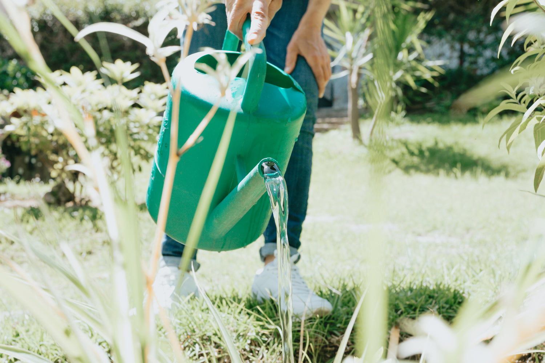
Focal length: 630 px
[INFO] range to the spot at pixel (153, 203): 1221 mm.
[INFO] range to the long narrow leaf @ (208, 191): 655 mm.
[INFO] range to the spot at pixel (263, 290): 1502 mm.
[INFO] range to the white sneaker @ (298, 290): 1459 mm.
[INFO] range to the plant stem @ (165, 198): 668 mm.
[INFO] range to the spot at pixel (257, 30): 1065 mm.
